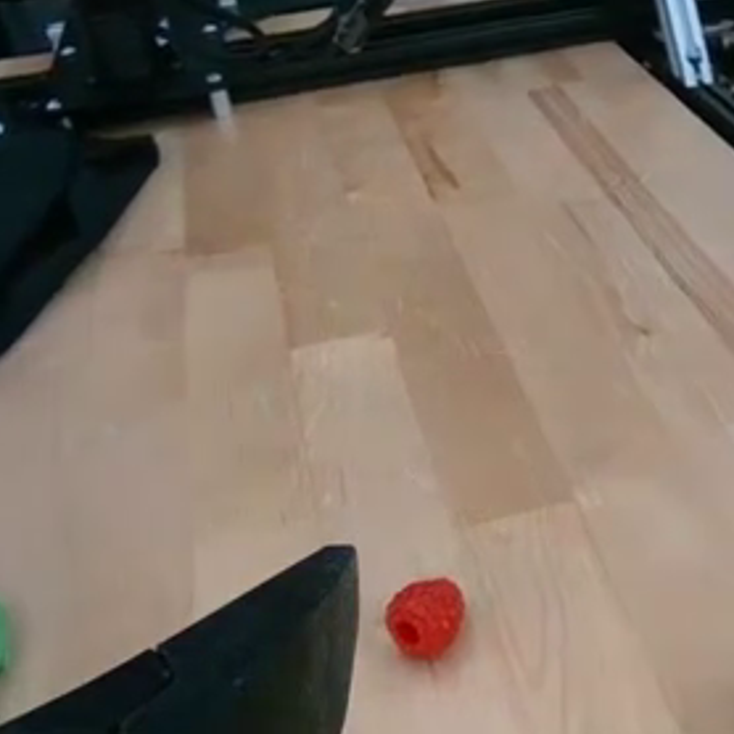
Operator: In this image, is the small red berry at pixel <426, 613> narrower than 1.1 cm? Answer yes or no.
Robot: no
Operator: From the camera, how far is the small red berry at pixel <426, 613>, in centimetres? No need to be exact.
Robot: I'd estimate 27 cm.
